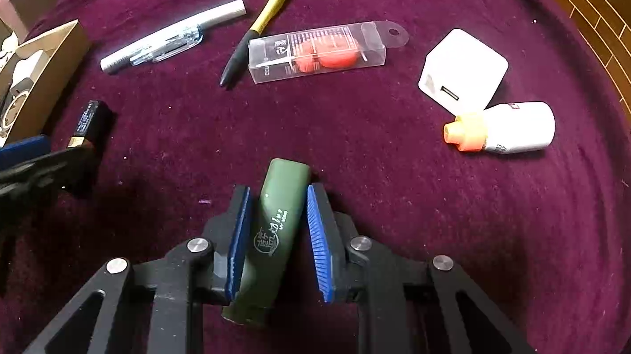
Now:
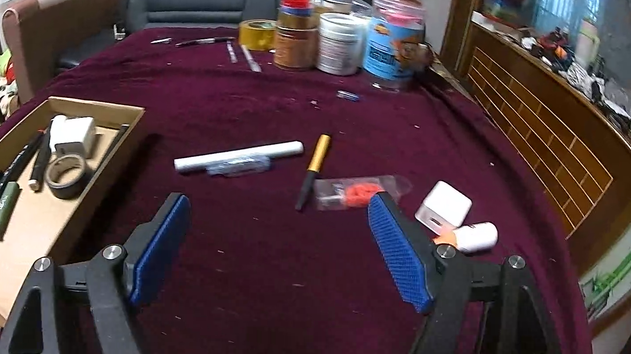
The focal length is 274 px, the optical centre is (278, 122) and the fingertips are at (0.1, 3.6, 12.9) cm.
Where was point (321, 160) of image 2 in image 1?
[271, 16]
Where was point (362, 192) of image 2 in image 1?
[321, 48]
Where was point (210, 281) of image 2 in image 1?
[110, 197]
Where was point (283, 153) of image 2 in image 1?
[220, 18]
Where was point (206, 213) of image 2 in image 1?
[121, 113]
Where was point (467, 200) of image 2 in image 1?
[501, 61]
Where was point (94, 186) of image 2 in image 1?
[22, 115]
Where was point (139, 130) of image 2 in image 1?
[72, 43]
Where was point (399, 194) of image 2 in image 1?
[386, 48]
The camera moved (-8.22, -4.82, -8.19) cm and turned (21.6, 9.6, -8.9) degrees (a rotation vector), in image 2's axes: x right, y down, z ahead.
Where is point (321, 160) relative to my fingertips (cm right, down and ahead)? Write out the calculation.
In image 1: (271, 16)
Lens distortion: small
Corrected for the turn = (271, 16) rotated by (-21.6, -9.6, 8.9) degrees = (234, 120)
Parallax in x = 234 - 321 = -87 px
Pixels from centre = 234 - 278 = -44 px
Depth = (focal length · move right - pixels from centre · move ahead) / parallax = (274 · (-8.22) - (-44) · (-8.19)) / (-87) = (-2252.28 - 360.36) / (-87) = -2612.64 / (-87) = 30.0 cm
Right of the camera = (x - centre x) · depth / focal length = (321 - 278) · 30.0 / 274 = 4.7 cm
Down from the camera = (y - centre y) · depth / focal length = (160 - 122) · 30.0 / 274 = 4.2 cm
From the fingertips = (right, down, depth) - fingertips = (4.7, 4.2, 30.0) - (0.1, 3.6, 12.9) = (4.6, 0.6, 17.1) cm
Between the fingers? no
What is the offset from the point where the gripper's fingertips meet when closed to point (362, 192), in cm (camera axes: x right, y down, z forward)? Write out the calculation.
In image 1: (321, 48)
Lens distortion: small
Corrected for the turn = (321, 48) rotated by (-21.6, -9.6, 8.9) degrees = (276, 157)
Parallax in x = 276 - 362 = -86 px
Pixels from centre = 276 - 278 = -2 px
Depth = (focal length · move right - pixels from centre · move ahead) / parallax = (274 · (-8.22) - (-2) · (-8.19)) / (-86) = (-2252.28 - 16.38) / (-86) = -2268.66 / (-86) = 26.4 cm
Right of the camera ≈ 8.5 cm
Down from the camera ≈ 7.1 cm
From the fingertips = (right, down, depth) - fingertips = (8.5, 7.1, 26.4) - (0.1, 3.6, 12.9) = (8.4, 3.5, 13.5) cm
Between the fingers? no
